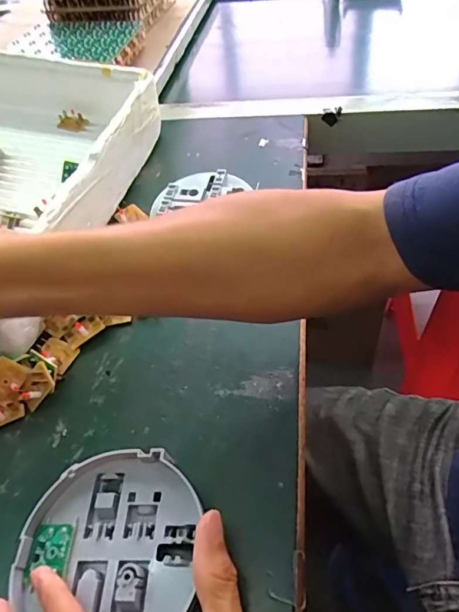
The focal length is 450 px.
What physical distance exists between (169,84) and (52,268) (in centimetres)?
51.6

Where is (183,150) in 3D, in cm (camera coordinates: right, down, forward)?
(-5.3, -18.2, 52.0)

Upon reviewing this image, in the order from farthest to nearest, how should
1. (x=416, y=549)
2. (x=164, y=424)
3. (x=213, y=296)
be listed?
(x=416, y=549), (x=164, y=424), (x=213, y=296)

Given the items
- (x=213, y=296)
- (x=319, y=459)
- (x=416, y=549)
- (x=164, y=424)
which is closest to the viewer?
(x=213, y=296)

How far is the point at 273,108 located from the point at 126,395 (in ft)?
1.360

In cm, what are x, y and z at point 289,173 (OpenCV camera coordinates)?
(6.5, -14.4, 47.4)

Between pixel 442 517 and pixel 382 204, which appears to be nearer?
pixel 382 204

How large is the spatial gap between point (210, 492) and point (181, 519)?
1.06 inches

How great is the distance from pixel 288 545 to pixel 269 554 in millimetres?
12

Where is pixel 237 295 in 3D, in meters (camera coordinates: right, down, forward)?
(0.005, -0.007, 0.256)

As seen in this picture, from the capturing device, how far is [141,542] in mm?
273

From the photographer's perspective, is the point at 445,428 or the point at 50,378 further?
the point at 445,428

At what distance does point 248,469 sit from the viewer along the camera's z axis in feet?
0.991

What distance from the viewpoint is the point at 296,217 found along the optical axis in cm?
25.4

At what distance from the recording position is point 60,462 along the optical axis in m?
0.322

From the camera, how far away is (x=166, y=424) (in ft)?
1.079

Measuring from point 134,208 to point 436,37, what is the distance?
0.854 meters

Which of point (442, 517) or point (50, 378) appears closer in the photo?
point (50, 378)

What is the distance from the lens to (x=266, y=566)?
0.884 feet

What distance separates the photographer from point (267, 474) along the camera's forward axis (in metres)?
0.299

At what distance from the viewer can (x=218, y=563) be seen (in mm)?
243

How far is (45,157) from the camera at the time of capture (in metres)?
0.489

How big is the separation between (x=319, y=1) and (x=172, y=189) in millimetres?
630
